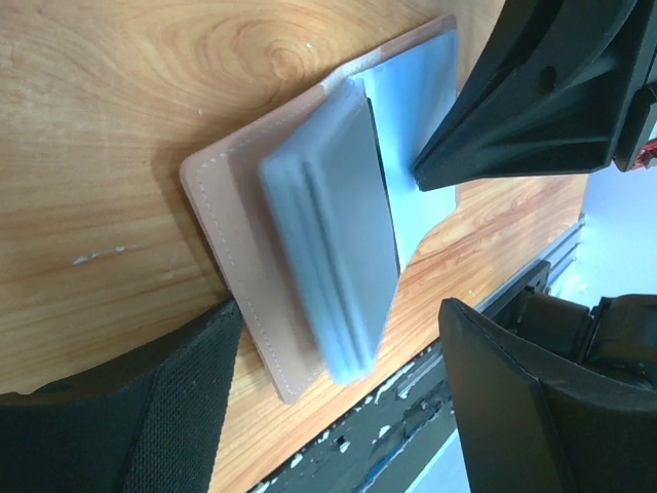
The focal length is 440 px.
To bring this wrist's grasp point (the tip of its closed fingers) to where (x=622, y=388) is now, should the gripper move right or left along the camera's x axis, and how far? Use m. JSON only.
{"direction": "right", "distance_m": 0.046}

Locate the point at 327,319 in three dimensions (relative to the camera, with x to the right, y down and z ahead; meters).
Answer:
(0.000, 0.025, 0.153)

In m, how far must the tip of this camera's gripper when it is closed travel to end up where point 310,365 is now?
0.041

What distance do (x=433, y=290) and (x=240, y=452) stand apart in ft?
0.510

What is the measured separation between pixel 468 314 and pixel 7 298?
4.49 inches

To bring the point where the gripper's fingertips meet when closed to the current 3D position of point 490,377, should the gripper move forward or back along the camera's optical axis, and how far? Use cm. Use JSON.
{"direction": "back", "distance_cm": 4.8}

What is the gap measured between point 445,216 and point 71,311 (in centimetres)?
19.5

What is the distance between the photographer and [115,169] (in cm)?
11.1

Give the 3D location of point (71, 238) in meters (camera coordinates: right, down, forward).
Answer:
(-0.061, -0.002, 0.107)

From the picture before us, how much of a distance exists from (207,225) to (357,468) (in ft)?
0.654

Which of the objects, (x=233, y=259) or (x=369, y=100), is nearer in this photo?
(x=233, y=259)

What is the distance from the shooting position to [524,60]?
160 mm

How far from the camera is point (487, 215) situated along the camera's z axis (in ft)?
1.052

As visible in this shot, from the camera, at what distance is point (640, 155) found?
166mm

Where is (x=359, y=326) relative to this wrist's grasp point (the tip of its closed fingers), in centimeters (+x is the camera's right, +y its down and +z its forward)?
(0.6, 0.8, 0.5)

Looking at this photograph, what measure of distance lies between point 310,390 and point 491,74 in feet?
0.502

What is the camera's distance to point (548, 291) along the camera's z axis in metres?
0.514

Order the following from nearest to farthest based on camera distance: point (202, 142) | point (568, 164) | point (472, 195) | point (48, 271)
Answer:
1. point (48, 271)
2. point (202, 142)
3. point (568, 164)
4. point (472, 195)

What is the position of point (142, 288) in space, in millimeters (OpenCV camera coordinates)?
(-52, 12, 124)

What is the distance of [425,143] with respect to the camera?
0.705 ft

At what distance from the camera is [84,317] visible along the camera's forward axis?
0.114 metres

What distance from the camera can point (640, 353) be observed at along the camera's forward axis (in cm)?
33.1

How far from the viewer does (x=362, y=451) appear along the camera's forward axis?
0.262 meters

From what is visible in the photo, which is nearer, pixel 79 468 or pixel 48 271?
pixel 79 468

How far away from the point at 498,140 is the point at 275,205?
0.331 ft

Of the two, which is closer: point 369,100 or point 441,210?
point 369,100

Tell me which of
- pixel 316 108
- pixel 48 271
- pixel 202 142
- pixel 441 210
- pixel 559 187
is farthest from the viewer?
pixel 559 187
